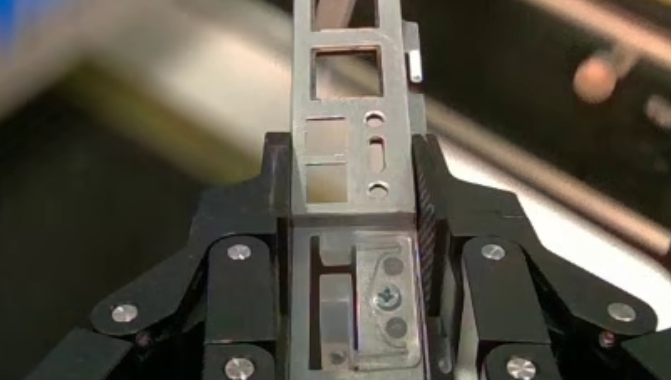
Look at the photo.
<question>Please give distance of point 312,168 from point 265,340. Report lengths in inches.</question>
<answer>~2.5in</answer>
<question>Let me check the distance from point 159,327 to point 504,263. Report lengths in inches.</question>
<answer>Estimated: 2.2in.</answer>
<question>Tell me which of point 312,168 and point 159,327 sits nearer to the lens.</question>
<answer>Point 159,327 is closer.</answer>
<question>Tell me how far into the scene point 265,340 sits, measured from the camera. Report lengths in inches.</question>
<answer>It's 4.1in away.</answer>
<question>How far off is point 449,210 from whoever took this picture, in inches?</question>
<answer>5.3in from the camera.</answer>
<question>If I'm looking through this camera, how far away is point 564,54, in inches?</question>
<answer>About 62.7in.</answer>
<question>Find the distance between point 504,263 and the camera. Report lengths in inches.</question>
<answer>Somewhere near 4.7in.</answer>
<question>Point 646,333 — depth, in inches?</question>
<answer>It's 4.2in away.</answer>
